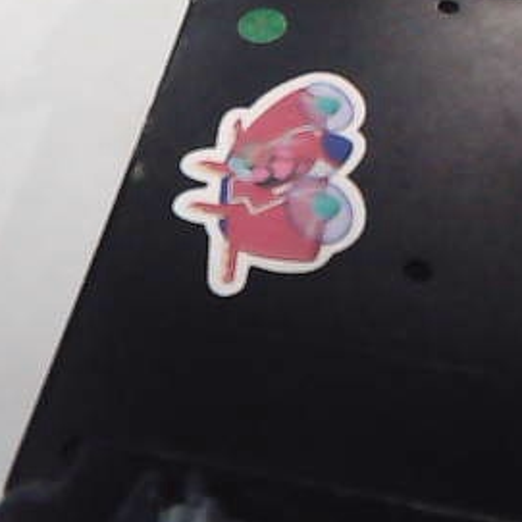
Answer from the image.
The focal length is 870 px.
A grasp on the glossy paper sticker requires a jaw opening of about 35 mm.
